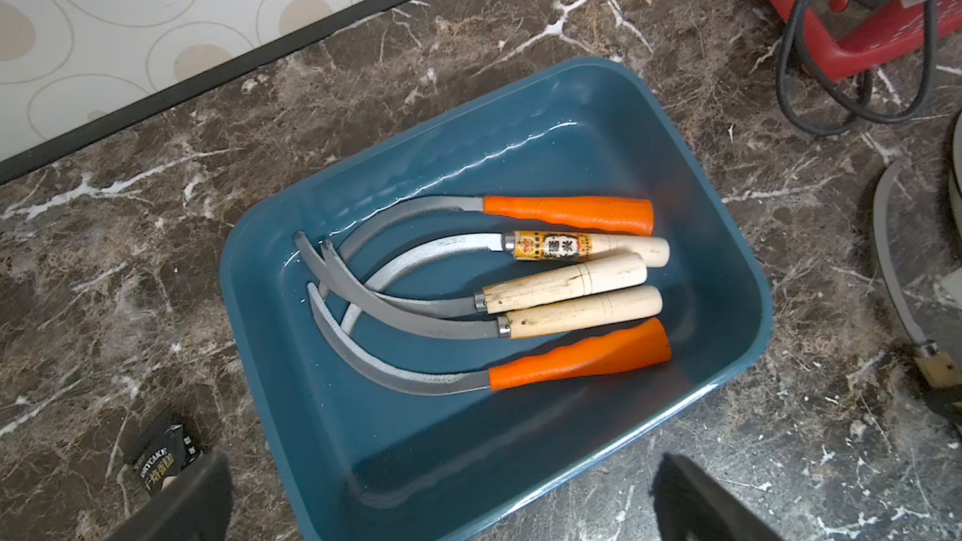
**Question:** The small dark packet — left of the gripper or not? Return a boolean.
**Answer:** True

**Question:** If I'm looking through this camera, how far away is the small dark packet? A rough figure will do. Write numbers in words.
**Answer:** Thirty-two centimetres

